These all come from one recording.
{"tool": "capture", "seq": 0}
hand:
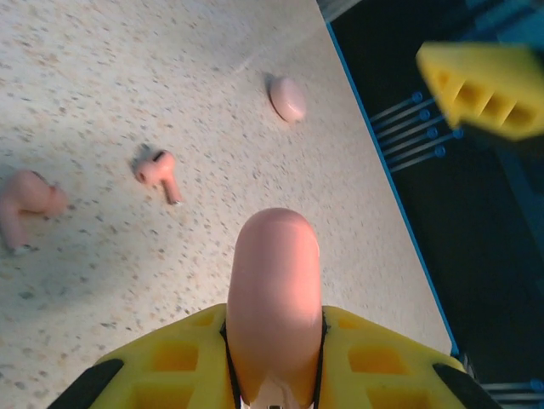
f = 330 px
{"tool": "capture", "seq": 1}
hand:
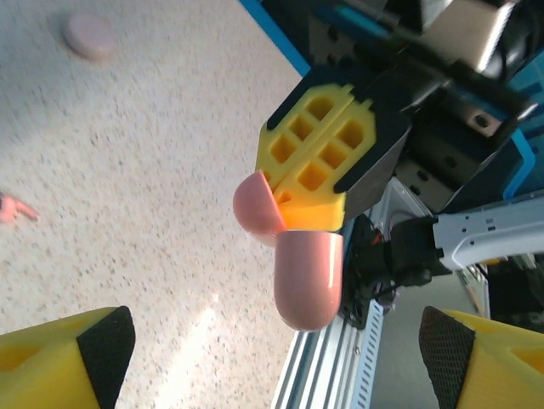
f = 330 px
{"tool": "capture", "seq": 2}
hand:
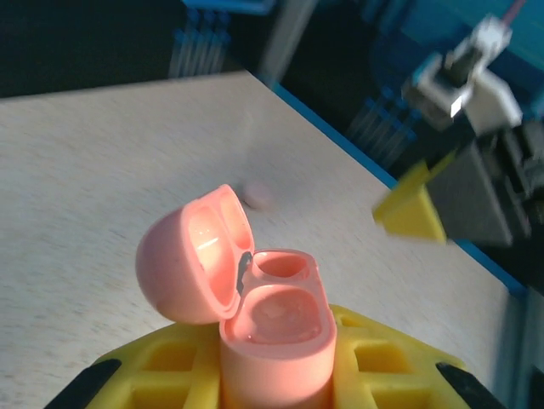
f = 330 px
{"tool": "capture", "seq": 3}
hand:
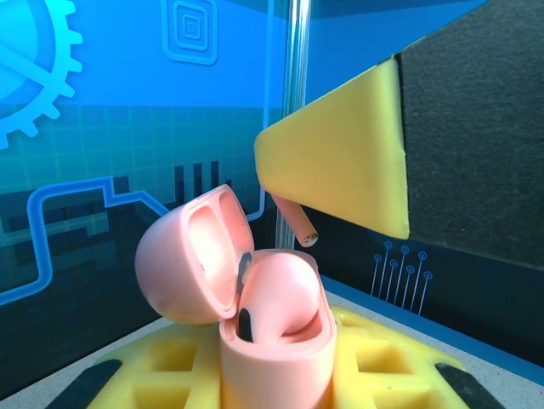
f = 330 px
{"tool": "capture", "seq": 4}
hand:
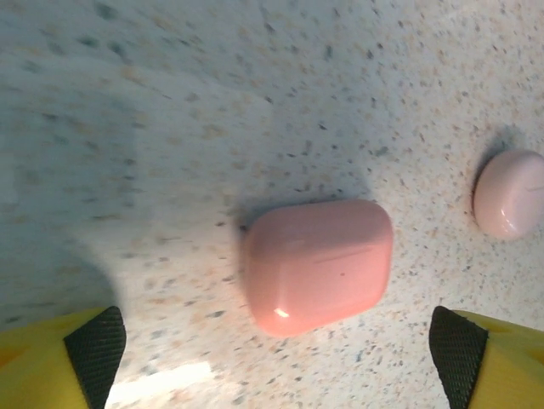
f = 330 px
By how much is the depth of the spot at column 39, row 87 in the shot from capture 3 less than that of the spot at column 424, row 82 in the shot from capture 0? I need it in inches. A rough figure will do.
7 inches.
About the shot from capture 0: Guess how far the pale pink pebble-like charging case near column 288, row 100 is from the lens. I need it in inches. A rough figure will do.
Approximately 13 inches.
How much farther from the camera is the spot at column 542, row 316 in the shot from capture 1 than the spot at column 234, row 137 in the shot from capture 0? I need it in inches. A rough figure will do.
102 inches.
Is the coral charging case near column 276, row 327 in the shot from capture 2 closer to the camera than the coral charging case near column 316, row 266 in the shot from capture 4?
Yes.
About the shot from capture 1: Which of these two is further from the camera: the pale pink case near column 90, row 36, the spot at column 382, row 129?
The pale pink case near column 90, row 36.
